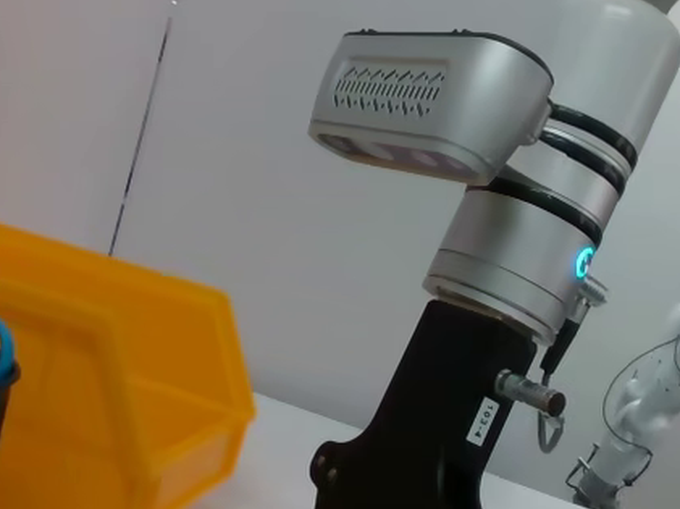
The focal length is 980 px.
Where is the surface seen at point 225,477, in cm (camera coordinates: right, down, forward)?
(-6.2, 12.0, 53.3)

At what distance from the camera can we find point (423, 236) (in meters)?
0.820

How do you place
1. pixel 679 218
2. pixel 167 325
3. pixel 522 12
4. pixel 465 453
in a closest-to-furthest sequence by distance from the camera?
pixel 465 453, pixel 167 325, pixel 522 12, pixel 679 218

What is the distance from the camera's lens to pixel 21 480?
0.444m

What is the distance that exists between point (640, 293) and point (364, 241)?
1.652 m

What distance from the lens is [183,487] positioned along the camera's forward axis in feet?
1.563

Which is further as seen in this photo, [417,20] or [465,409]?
[417,20]

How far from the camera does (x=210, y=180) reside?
0.849 metres

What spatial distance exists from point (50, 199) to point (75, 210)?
4.8cm

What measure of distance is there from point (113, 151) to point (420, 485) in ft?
1.816

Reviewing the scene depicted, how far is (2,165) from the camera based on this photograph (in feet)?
2.314

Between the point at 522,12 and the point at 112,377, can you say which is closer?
the point at 112,377

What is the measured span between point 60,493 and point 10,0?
0.363 m

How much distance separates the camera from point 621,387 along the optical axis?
2.049 m

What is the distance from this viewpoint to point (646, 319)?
232.6 centimetres

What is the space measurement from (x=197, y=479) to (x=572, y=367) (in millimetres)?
1988

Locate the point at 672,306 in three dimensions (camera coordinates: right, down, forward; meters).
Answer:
(0.783, 0.122, 2.314)

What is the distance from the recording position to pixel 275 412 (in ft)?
2.608

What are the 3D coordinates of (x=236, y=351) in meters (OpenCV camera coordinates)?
(-0.058, 0.055, 0.555)

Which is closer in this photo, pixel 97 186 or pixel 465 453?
pixel 465 453

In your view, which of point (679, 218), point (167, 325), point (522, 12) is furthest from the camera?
point (679, 218)

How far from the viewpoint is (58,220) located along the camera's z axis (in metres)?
0.811

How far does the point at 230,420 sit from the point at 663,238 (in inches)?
77.45
